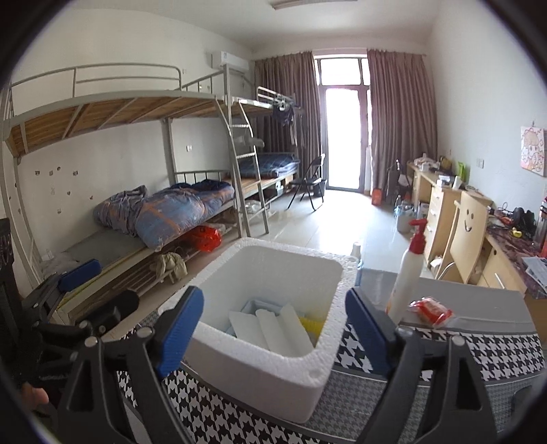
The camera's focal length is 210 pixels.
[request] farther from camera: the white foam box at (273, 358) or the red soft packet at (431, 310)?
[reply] The red soft packet.
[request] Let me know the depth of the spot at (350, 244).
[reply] Approx. 2.08 meters.
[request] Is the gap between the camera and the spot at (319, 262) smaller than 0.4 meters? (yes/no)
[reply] Yes.
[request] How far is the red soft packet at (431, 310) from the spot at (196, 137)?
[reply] Approx. 3.12 meters.
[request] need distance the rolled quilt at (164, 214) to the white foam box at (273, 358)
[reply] Approx. 1.31 meters.
